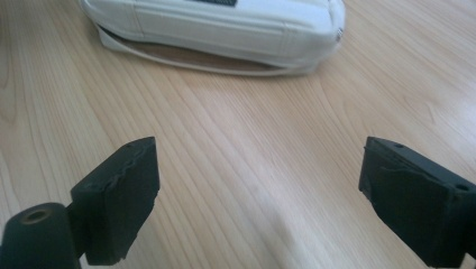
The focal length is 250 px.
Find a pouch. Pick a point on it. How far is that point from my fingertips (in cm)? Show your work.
Where the fingertips would meet: at (256, 148), depth: about 11.2 cm
Pouch: at (225, 26), depth: about 18.2 cm
Forward = object depth - fingertip depth = 18.2 - 11.2 = 7.0 cm
Right of the fingertips: about -1.8 cm
Down from the fingertips: about -8.7 cm
Total distance = sqrt(forward^2 + right^2 + down^2) = sqrt(7.0^2 + (-1.8)^2 + (-8.7)^2) = 11.3 cm
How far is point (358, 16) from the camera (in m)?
0.262
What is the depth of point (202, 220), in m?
0.159
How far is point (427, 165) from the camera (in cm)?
7.0
